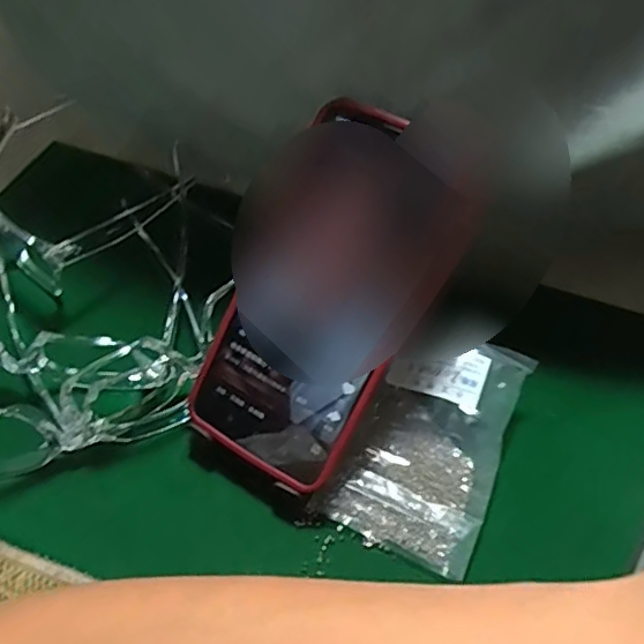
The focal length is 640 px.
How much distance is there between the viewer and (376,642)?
0.574 ft

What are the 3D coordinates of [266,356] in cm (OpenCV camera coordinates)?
(-2.6, 1.6, 30.3)

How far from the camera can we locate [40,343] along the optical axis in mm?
318

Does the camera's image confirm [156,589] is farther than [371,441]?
No

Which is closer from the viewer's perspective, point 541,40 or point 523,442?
point 541,40

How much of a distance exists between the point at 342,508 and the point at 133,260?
0.194 meters

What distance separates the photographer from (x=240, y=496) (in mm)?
318

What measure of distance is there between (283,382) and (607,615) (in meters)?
0.171

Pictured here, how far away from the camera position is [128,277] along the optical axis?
1.289ft

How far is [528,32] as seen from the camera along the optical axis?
0.284 meters

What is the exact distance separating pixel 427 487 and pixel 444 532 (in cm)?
2.2

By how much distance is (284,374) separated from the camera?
302mm

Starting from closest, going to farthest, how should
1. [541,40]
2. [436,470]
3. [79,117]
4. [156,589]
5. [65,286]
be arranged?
[156,589]
[541,40]
[436,470]
[65,286]
[79,117]

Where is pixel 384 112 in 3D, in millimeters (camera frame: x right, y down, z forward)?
(29, -97, 299)

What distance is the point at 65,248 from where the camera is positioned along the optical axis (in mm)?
347

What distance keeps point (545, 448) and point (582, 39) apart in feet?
0.642

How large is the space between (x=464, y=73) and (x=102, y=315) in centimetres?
24.9

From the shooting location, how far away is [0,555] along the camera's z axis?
29.2 cm

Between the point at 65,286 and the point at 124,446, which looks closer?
the point at 124,446

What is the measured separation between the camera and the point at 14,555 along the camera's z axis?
0.293 metres

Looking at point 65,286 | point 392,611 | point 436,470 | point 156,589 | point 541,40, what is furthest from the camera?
point 65,286

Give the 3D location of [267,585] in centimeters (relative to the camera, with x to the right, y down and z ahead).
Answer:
(-1.7, 8.2, 20.1)

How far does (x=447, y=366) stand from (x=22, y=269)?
262 millimetres
